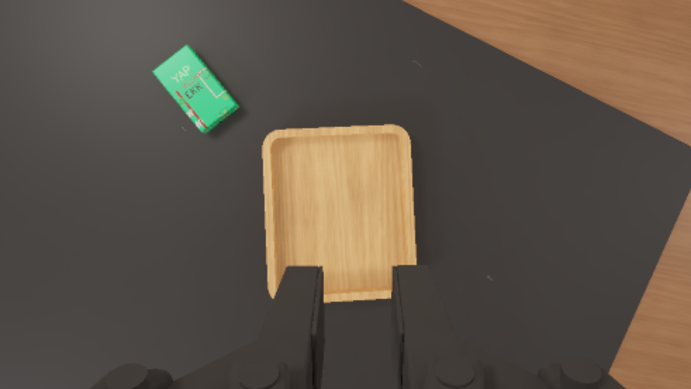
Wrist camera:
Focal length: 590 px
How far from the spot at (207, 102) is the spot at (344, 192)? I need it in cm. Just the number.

11

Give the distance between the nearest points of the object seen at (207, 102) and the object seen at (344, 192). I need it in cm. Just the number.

3

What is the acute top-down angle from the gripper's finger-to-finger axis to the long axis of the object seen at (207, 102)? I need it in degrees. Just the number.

51

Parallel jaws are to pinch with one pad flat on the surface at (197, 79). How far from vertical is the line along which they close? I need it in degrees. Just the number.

0

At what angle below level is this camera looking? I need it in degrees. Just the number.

88

